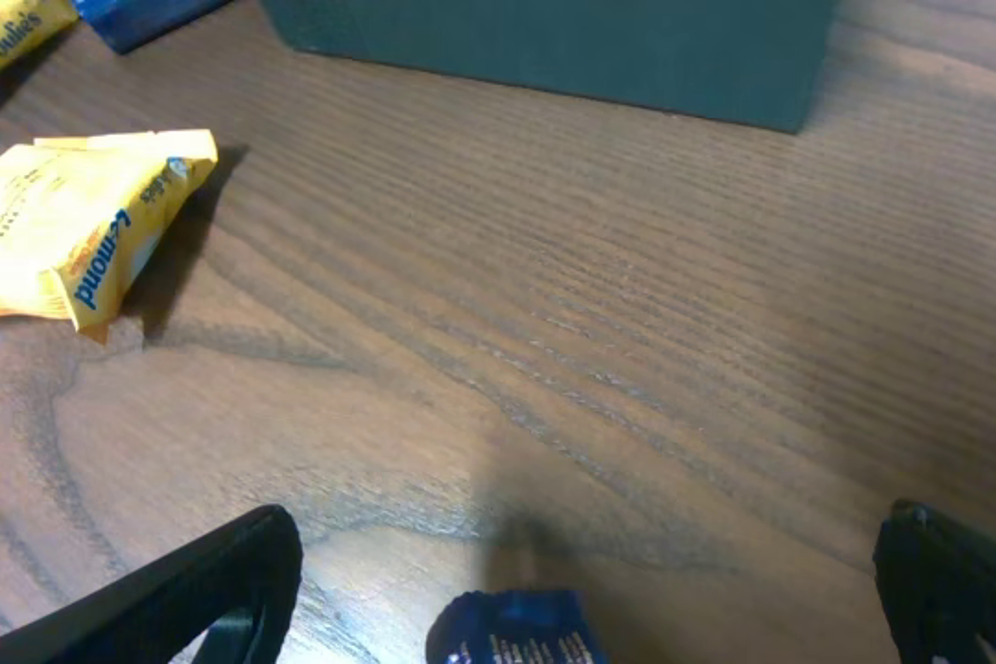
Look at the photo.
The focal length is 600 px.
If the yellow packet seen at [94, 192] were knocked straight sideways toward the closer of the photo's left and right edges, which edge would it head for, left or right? left
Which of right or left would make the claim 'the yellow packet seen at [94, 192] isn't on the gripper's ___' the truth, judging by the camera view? right
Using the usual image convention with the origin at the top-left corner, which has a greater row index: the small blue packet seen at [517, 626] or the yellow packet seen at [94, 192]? the small blue packet
